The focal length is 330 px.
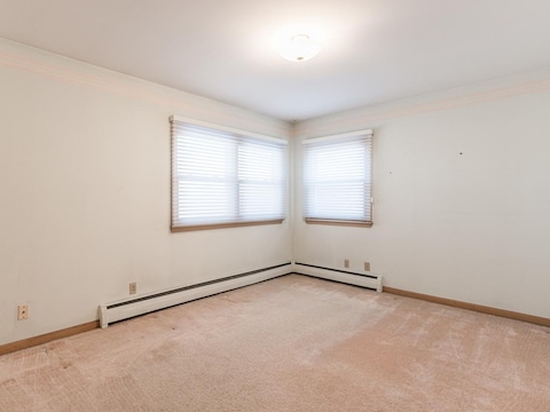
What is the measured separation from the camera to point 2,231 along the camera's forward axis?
92.2 inches

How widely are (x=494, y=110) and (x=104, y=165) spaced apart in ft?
12.9

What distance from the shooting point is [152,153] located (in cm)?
338

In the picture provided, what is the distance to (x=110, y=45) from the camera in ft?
8.27

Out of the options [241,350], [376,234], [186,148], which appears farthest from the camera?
[376,234]

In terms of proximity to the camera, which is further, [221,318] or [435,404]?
[221,318]

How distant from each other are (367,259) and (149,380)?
3184 millimetres

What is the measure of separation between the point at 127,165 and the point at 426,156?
334 centimetres

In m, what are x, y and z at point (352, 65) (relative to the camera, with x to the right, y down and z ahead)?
(0.69, -1.28, 3.10)

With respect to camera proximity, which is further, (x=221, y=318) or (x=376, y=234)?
(x=376, y=234)

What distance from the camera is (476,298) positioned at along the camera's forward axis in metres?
3.71

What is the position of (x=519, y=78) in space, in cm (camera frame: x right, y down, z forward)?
(235, -124, 343)

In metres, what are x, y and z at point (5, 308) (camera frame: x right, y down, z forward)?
(-2.10, 0.80, 2.35)

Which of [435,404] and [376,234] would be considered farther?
[376,234]

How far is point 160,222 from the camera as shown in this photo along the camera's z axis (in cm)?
347

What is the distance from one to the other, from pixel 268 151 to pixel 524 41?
2966 mm

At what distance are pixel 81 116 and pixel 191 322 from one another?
2170mm

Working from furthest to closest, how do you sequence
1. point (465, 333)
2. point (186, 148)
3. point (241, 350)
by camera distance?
point (186, 148)
point (465, 333)
point (241, 350)

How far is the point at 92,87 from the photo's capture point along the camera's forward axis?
9.41 feet

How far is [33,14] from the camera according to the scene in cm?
208

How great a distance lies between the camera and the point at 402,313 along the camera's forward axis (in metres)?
3.58

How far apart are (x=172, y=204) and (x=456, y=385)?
291cm

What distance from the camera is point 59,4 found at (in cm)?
199
